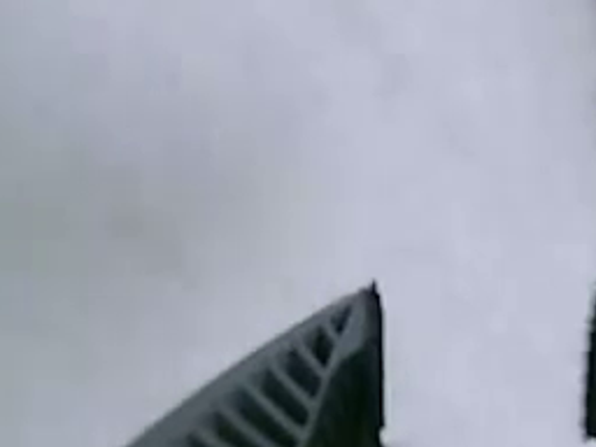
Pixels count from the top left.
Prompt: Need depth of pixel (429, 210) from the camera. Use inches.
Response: 8.4in

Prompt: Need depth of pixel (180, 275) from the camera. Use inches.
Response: 8.9in

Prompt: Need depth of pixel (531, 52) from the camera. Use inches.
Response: 8.1in

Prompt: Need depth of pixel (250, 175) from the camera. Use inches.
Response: 8.7in

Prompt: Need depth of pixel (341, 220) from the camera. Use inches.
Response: 8.5in

